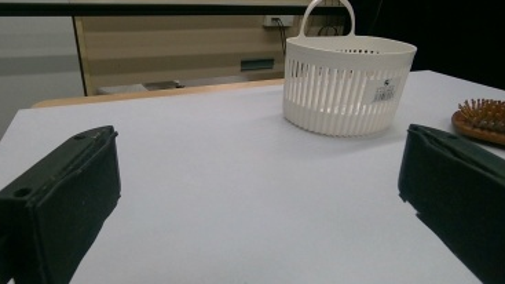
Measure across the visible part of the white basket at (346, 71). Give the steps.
True size ≈ 14.0 cm
Edges: (287, 50), (401, 88)
Size in the image = sqrt((401 - 287)^2 + (88 - 50)^2) = 120 px
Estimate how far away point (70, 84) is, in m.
1.337
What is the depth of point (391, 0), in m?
1.394
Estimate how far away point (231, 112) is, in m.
0.416
